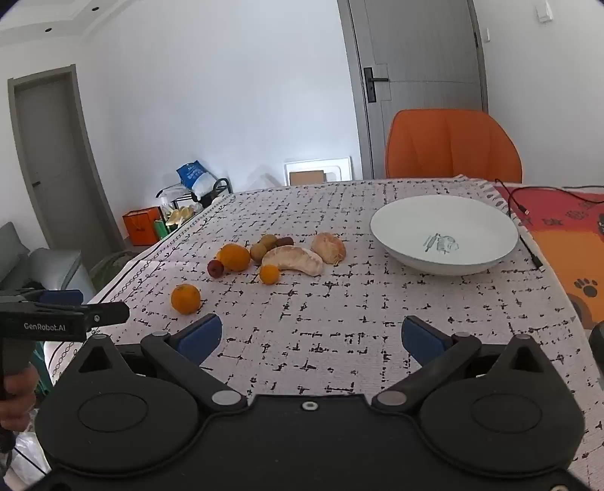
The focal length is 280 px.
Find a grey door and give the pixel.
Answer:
(423, 75)

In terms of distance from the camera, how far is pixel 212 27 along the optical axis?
4.765ft

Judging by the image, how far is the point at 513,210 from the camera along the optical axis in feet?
1.382

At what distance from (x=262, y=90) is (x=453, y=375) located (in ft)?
6.518

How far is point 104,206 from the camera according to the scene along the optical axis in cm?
218.6

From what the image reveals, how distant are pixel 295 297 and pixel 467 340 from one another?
0.823ft

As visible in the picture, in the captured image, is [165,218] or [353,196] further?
[165,218]

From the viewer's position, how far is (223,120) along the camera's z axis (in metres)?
1.836

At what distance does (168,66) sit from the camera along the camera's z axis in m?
1.648

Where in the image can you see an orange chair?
[453, 147]

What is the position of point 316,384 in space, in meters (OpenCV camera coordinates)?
(0.005, 0.111, 0.214)

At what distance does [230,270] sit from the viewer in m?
0.394

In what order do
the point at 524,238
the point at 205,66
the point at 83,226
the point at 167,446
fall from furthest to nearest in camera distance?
the point at 83,226 > the point at 205,66 > the point at 524,238 > the point at 167,446

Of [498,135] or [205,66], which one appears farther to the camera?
[205,66]

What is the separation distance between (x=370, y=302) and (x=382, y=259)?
0.083 m

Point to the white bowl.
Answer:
(396,241)

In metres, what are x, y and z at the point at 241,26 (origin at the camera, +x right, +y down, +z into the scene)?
(-0.473, -1.531, 1.434)

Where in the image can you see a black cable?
(529, 249)

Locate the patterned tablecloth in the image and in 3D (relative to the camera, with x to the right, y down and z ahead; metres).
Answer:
(340, 340), at (0.028, 0.084, 0.250)

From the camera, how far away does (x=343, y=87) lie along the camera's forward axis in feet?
5.115

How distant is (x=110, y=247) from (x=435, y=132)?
9.731 feet

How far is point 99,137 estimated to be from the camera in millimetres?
2042
